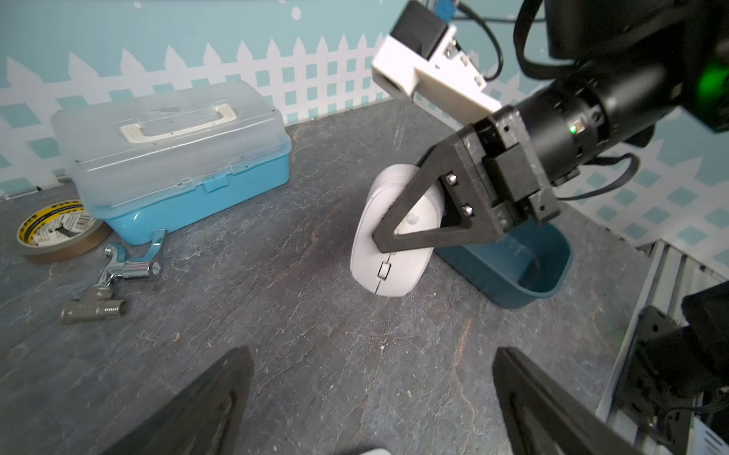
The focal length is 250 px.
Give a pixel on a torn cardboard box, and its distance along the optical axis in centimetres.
I can't see the torn cardboard box here.
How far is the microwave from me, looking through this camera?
This photo doesn't show any microwave.
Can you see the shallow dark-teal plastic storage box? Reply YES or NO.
YES
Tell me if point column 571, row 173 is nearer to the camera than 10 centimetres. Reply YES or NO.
NO
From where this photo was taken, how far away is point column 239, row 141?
It's roughly 36.9 centimetres from the lens.
